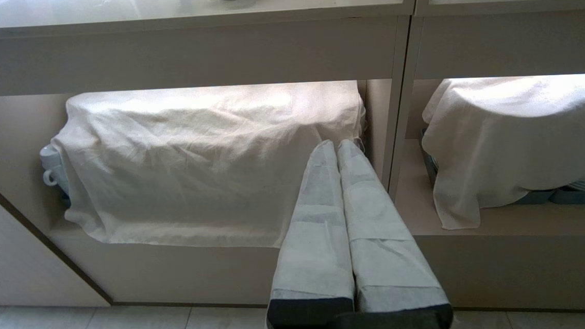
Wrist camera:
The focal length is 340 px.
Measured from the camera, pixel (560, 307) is 93.1 cm away.
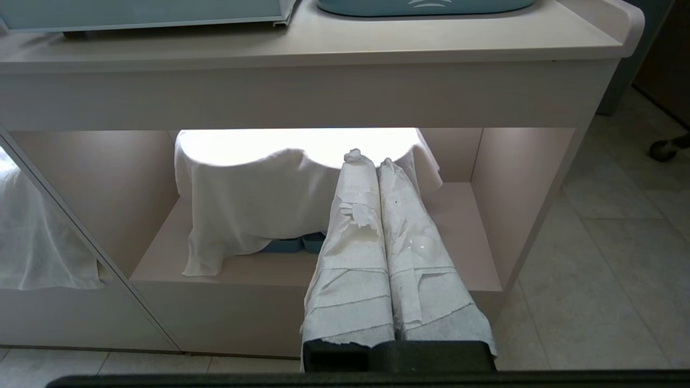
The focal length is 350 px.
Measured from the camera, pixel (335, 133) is 70.2 cm away.
